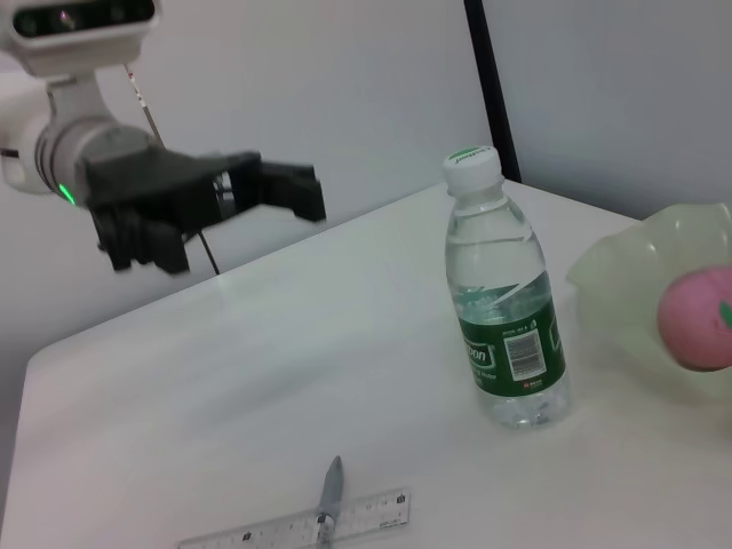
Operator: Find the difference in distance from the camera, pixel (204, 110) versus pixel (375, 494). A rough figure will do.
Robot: about 36 centimetres
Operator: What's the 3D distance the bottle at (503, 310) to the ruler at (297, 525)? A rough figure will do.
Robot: about 18 centimetres
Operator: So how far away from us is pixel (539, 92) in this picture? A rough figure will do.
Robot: about 79 centimetres
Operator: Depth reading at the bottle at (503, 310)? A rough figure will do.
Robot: about 40 centimetres
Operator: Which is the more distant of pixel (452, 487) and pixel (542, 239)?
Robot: pixel (542, 239)
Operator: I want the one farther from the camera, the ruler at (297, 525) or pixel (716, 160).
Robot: pixel (716, 160)
